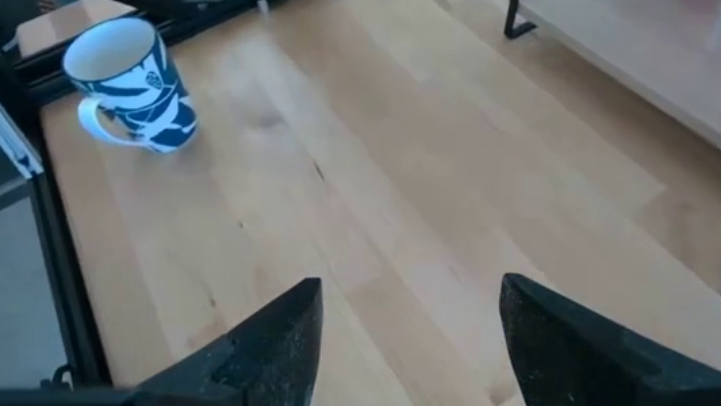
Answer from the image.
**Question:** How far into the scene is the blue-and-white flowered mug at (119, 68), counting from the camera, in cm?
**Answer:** 36.7 cm

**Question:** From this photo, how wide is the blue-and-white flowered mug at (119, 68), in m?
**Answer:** 0.089 m

